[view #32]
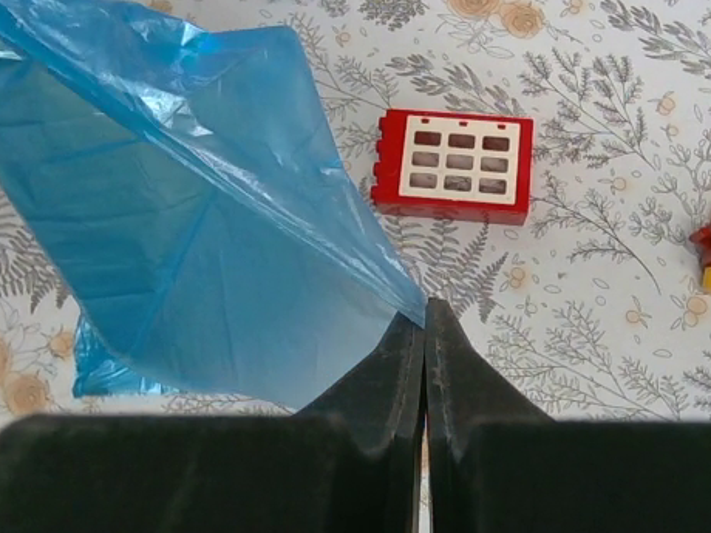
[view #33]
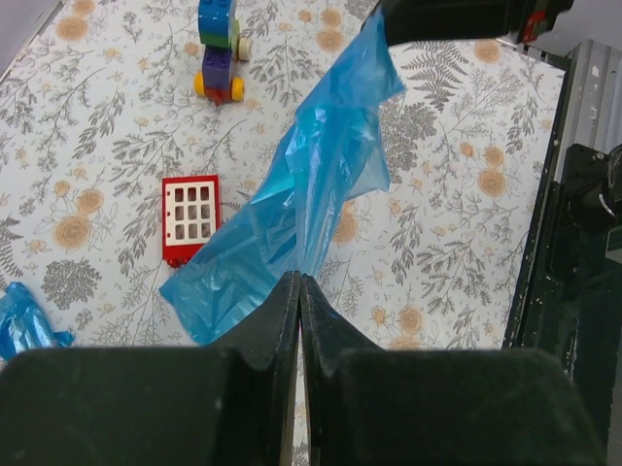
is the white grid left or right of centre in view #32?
Right
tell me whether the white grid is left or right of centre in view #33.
Left
